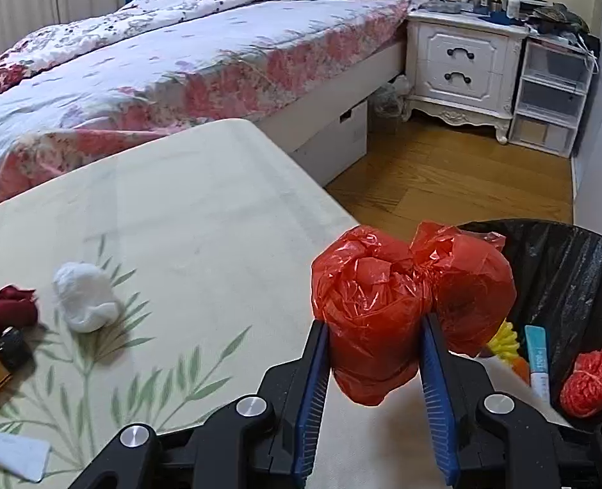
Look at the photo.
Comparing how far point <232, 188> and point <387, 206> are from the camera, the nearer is point <232, 188>.
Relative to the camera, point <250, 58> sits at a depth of 842 millimetres.
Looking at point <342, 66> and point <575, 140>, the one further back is point <575, 140>.
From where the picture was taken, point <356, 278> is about 111 millimetres away.
